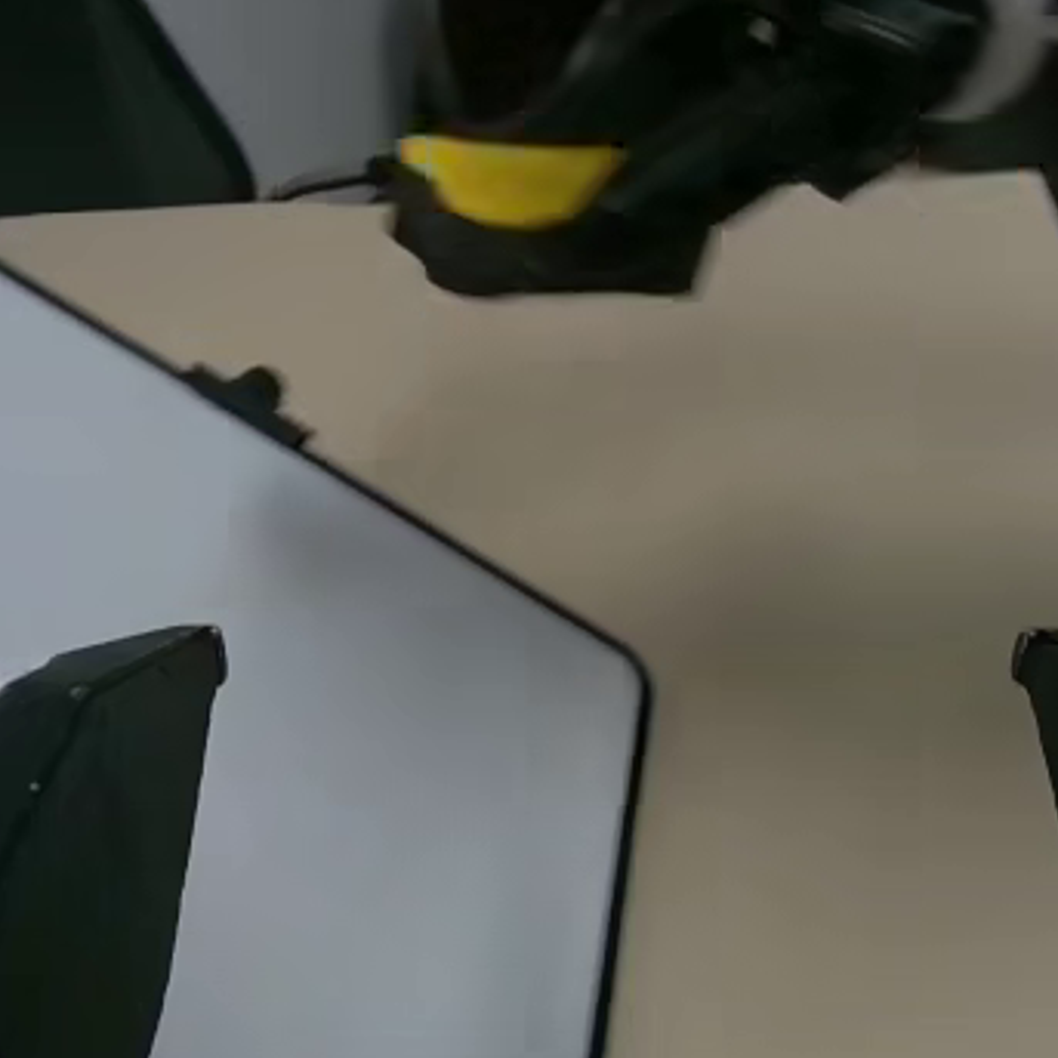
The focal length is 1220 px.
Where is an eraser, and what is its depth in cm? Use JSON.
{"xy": [501, 180], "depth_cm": 24.2}
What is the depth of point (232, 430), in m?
0.32
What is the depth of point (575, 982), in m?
0.27
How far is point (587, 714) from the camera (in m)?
0.33
